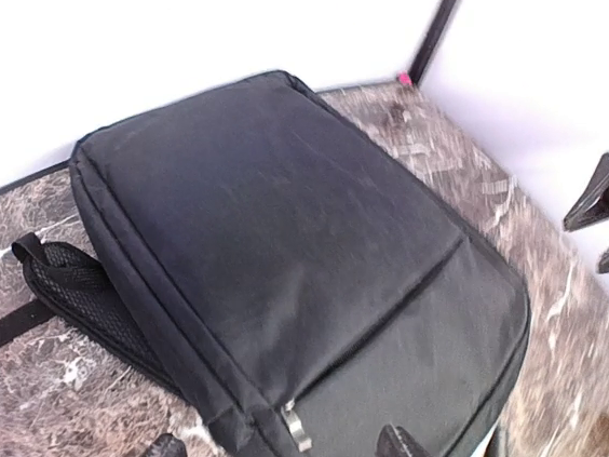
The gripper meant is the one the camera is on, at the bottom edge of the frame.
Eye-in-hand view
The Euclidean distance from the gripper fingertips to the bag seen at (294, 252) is 18 cm.
